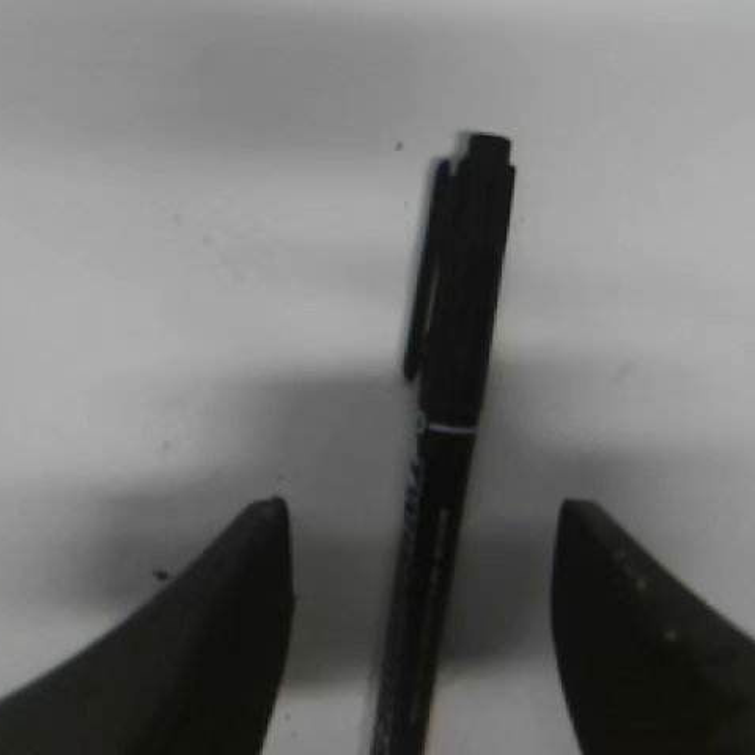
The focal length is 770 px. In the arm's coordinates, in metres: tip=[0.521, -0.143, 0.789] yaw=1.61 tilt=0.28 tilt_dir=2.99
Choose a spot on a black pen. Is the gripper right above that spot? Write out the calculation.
Black pen: at (452, 427)
Where the gripper would land: (417, 546)
Error right in the picture ≈ 0.006 m
Error up in the picture ≈ 0.020 m
Picture right, in the arm's axes = (cos(yaw), sin(yaw)) = (cos(1.61), sin(1.61)) = (-0.039, 0.999)
Picture up, in the arm's axes = (-sin(yaw), cos(yaw)) = (-0.999, -0.039)
Move = error right * picture right + error up * picture up = 0.006 * (-0.039, 0.999) + 0.020 * (-0.999, -0.039) = (-0.020, 0.005) m
Goal = tip + move = (0.521, -0.143) + (-0.020, 0.005) = (0.501, -0.138) m
Length of the move = sqrt((-0.020)^2 + 0.005^2) = 0.021 m
Lined up (within 0.02 m)? 0.021 >= 0.02, so no
